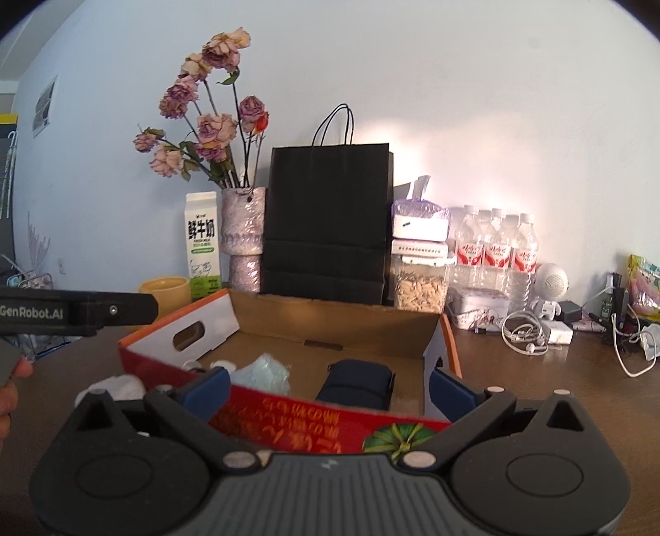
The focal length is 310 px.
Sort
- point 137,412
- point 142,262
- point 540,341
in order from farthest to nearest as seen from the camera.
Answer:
point 142,262, point 540,341, point 137,412

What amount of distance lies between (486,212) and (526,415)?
1.973 ft

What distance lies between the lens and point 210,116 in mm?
477

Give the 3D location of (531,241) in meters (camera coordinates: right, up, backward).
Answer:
(0.415, 0.116, -0.531)

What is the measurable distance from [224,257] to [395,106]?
0.535 metres

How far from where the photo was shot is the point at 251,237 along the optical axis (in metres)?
0.635

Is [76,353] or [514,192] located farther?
[514,192]

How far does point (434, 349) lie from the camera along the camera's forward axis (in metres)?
0.367

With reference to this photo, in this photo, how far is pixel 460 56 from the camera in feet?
1.595

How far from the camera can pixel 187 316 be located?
372 mm

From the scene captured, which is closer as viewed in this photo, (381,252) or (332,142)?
(381,252)

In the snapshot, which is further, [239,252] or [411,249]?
[239,252]

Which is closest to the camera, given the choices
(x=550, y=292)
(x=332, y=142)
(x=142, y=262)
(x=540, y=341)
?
(x=540, y=341)

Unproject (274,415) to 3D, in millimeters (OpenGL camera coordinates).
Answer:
(-43, -90, -220)

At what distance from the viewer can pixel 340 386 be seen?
11.51 inches

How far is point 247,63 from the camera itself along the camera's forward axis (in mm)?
626

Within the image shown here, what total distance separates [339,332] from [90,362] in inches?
15.01

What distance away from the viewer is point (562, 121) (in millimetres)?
457

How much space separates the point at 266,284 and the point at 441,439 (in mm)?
619

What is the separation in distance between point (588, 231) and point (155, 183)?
1.211 meters

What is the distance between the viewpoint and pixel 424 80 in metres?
0.533

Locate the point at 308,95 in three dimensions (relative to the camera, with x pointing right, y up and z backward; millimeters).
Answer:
(-53, 483, -616)

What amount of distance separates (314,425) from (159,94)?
42.49 inches
